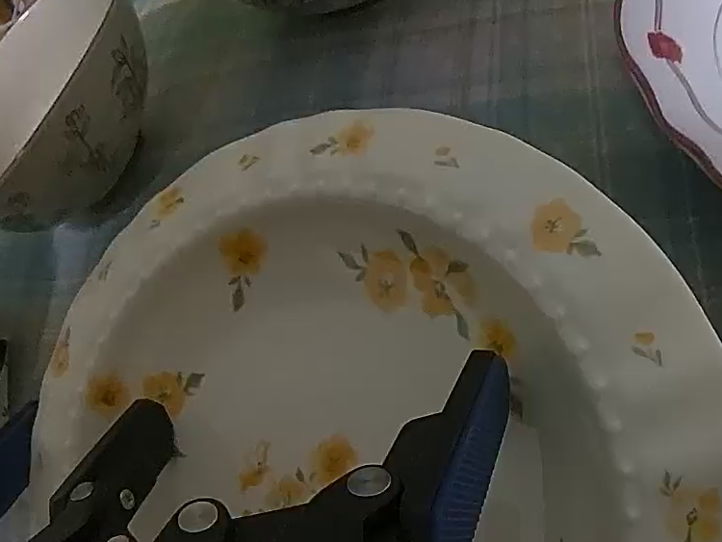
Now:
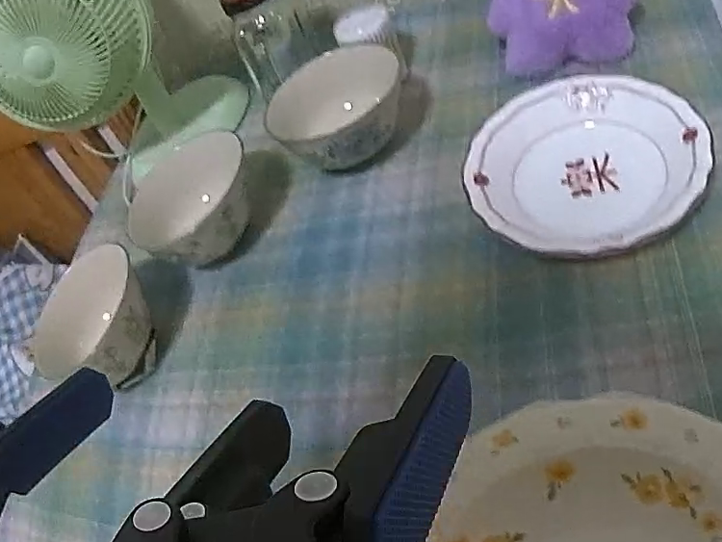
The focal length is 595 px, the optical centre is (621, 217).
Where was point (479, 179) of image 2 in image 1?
[662, 46]
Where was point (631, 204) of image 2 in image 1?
out of view
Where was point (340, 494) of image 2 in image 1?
on the gripper
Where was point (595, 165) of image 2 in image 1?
out of view
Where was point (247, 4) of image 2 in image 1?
out of view
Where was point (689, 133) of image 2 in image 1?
out of view
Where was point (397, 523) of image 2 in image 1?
on the gripper
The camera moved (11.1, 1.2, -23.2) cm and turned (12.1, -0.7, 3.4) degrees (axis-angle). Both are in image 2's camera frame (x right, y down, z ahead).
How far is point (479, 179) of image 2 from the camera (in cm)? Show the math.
In image 1: (662, 46)
Lens distortion: small
With the camera's turn undone = (662, 46) rotated by (-12.1, 0.7, -3.4) degrees = (661, 174)
Parallax in x = 661 - 479 = 182 px
Pixels from centre = 661 - 621 = 40 px
Depth = (focal length * move right - pixels from centre * move ahead) / parallax = (595 * 11.1 - 40 * (-23.2)) / 182 = (6604.5 - (-928)) / 182 = 7532.5 / 182 = 41.4 cm
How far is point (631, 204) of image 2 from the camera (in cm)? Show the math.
In image 1: out of view, so can't triangulate
Estimated depth ~ 40.9 cm
